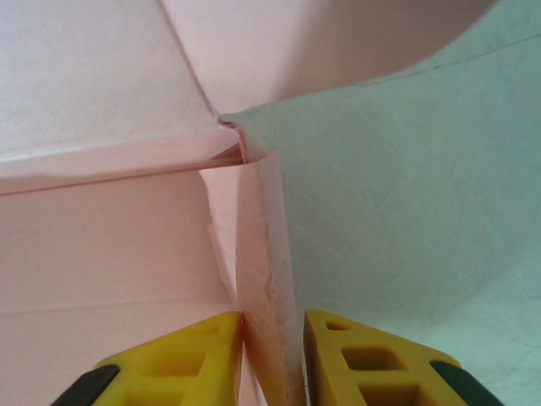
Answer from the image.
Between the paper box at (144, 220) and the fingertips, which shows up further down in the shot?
the fingertips
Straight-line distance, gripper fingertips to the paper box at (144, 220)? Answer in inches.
2.1
